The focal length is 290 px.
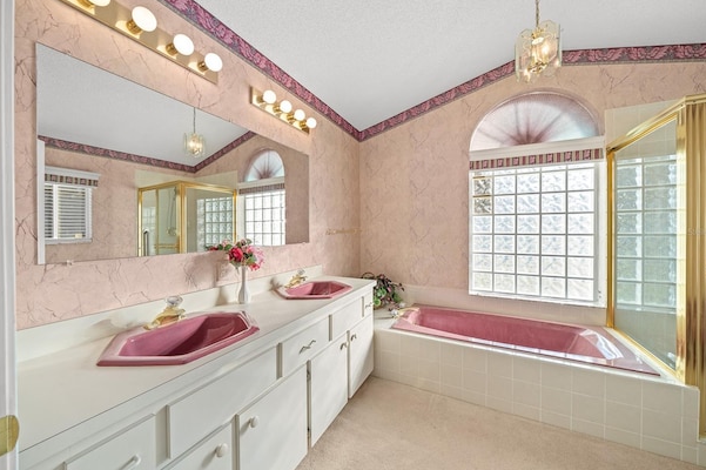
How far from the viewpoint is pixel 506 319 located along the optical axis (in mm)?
2703

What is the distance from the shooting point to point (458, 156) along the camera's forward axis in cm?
296

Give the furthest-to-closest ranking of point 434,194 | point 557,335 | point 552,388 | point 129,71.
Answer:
point 434,194 → point 557,335 → point 552,388 → point 129,71

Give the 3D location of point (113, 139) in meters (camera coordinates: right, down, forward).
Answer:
(-1.05, -0.42, 1.28)

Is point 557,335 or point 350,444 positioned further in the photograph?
point 557,335

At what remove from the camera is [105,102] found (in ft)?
4.15

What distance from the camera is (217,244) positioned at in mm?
1742

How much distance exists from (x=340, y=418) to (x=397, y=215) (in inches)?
79.8

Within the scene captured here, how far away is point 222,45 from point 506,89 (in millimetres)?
2459

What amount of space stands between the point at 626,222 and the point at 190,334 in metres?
3.12

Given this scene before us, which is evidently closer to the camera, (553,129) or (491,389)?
(491,389)

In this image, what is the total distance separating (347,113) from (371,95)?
331mm

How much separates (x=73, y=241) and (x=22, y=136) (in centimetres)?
40

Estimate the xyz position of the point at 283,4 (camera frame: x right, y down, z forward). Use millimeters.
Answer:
(-391, -1303, 1644)

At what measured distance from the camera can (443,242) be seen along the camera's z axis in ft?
10.0

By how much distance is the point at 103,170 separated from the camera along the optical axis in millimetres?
1250

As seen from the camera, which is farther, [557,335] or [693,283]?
[557,335]

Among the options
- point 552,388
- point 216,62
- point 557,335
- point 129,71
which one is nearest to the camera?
point 129,71

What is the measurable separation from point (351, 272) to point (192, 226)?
196 centimetres

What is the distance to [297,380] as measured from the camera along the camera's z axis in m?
1.48

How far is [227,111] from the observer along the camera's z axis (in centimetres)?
178

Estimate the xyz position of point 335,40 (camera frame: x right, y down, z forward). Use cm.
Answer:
(-12, -132, 199)

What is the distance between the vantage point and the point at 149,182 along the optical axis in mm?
1411
